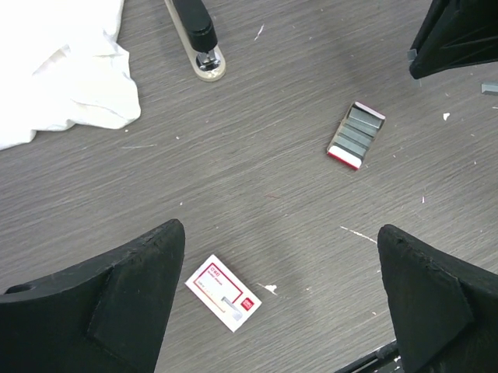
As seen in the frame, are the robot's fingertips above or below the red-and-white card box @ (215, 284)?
Above.
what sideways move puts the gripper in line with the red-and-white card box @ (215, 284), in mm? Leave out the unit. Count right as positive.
-65
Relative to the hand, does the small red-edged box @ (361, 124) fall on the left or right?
right
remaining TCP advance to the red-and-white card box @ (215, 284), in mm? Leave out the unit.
55
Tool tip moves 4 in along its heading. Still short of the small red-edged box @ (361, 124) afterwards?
Yes.
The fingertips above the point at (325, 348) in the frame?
Yes.
